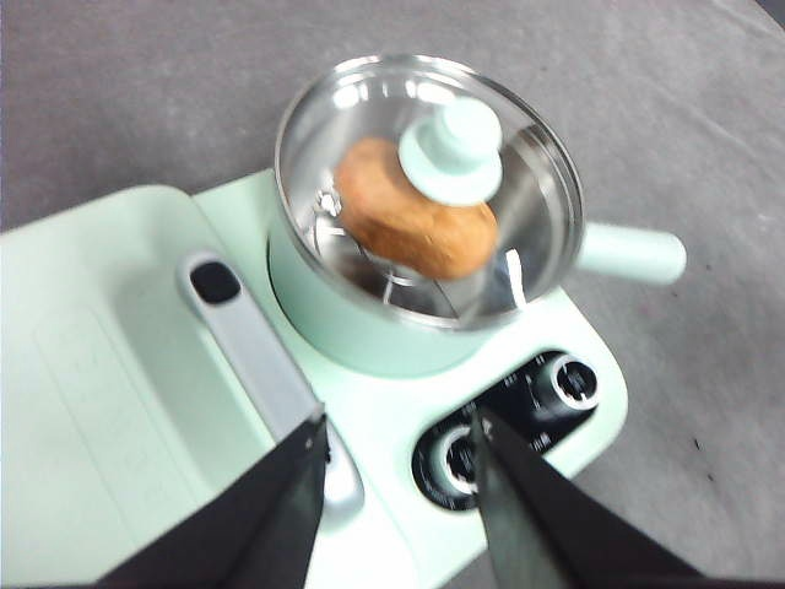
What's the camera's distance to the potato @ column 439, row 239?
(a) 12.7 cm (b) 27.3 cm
(b) 27.3 cm
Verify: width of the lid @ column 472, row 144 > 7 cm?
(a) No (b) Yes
(b) Yes
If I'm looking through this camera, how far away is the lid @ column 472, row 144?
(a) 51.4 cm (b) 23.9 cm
(b) 23.9 cm
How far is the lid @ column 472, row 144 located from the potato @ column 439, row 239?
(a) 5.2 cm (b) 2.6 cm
(a) 5.2 cm
